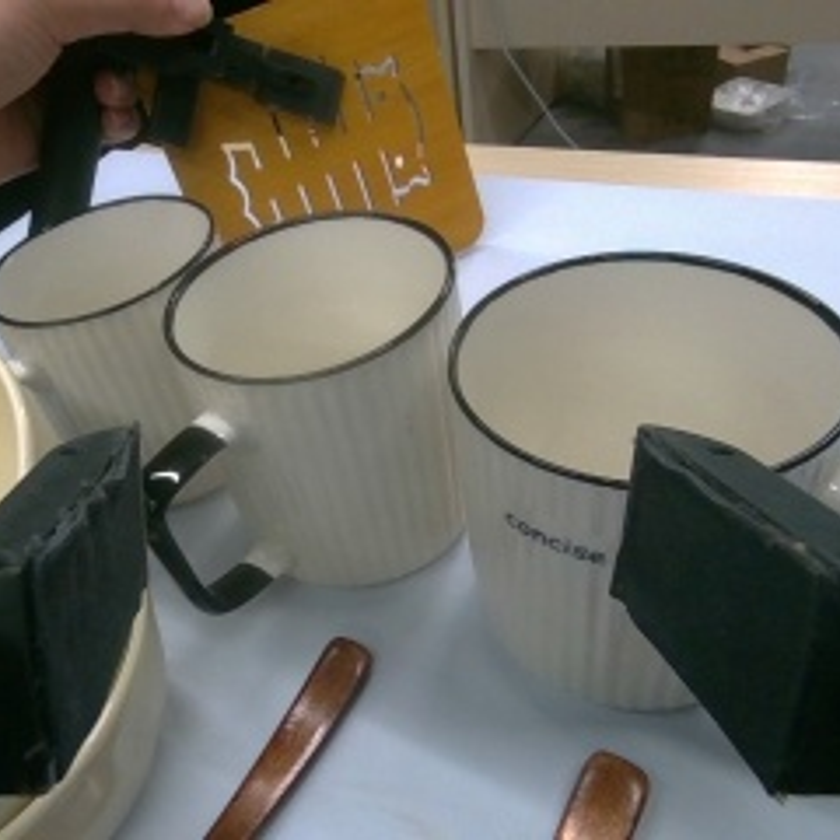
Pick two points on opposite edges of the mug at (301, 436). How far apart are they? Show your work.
True size ≈ 11.9 cm
Endpoints: (298, 222), (304, 579)
Size in pixels = √((304 − 298)² + (579 − 222)²) = 357 px
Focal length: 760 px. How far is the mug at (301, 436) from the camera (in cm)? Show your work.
Distance from the camera = focal length × true size ÷ size in pixels = 760 × 11.9 ÷ 357 = 25.3 cm
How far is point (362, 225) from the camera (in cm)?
25.0
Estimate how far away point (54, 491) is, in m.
0.080
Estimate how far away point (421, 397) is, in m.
0.208
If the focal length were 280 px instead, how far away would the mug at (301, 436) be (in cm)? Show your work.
Distance from the camera = focal length × true size ÷ size in pixels = 280 × 11.9 ÷ 357 = 9.3 cm
